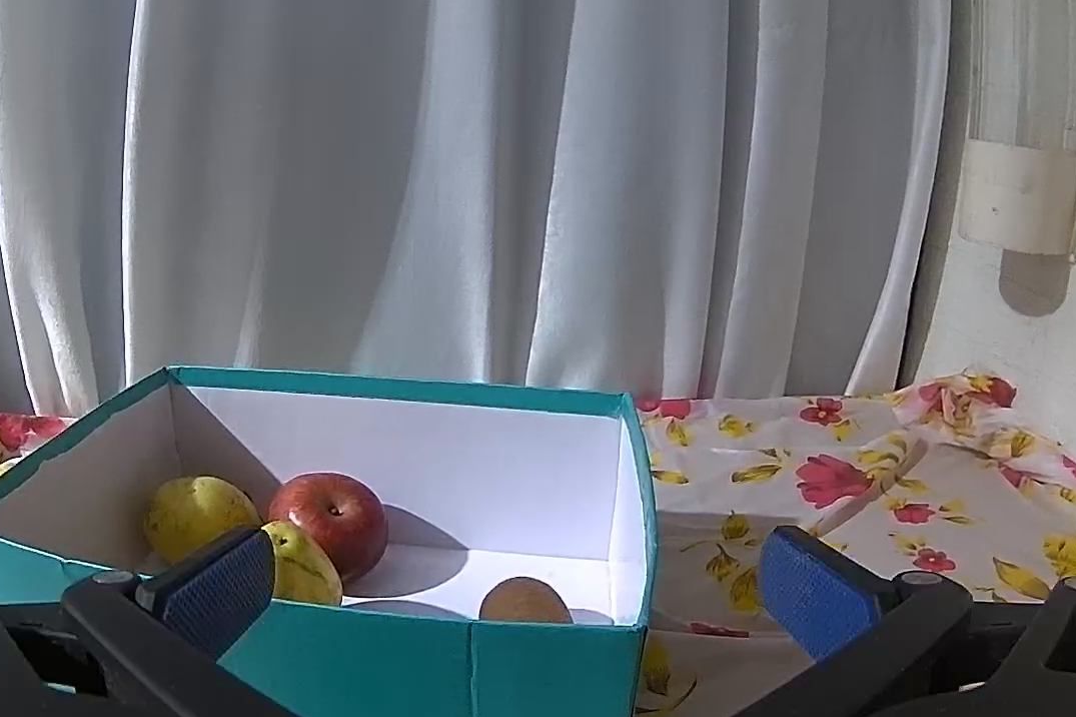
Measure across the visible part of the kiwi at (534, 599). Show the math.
True size ≈ 3.9 cm
Endpoints: (483, 598), (563, 601)
Size in the image = √((563 - 483)² + (601 - 598)²) = 80 px
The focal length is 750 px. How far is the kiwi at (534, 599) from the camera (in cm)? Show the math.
Depth = focal length × true size / size in the image = 750 × 3.9 / 80 = 36.6 cm
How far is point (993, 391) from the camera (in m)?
0.544
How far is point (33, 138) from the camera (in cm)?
47.3
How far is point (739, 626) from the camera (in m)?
0.370
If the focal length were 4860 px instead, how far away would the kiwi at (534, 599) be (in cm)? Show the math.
Depth = focal length × true size / size in the image = 4860 × 3.9 / 80 = 236.9 cm
